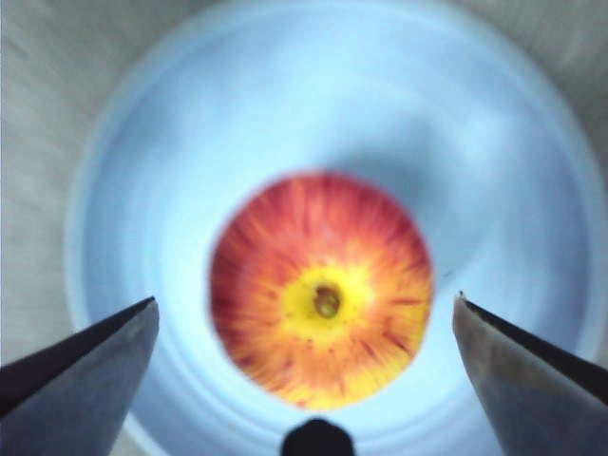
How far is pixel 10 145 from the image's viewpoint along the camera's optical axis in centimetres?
20.1

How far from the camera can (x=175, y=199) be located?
19.3 centimetres

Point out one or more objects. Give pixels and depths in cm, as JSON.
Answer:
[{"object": "apple", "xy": [322, 290], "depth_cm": 11.7}, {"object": "plate", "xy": [172, 124], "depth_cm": 19.1}]

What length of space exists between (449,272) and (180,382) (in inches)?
4.96

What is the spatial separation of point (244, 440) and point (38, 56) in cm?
19.5

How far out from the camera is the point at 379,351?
0.388 ft

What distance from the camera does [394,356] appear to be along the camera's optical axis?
11.8cm

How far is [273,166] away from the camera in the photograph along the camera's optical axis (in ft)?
0.618

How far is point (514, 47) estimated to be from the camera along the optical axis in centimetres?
17.1

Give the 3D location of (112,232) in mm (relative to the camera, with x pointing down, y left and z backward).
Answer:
(3, 91, -197)

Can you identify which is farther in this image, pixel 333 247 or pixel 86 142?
pixel 86 142

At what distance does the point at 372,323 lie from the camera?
0.386ft

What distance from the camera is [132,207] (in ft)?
0.641

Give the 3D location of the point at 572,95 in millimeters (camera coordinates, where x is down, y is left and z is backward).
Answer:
(-52, -103, -171)

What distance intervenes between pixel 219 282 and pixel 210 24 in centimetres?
12.2

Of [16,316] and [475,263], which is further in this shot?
[16,316]

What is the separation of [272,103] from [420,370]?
133 millimetres

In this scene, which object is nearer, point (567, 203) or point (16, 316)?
point (567, 203)
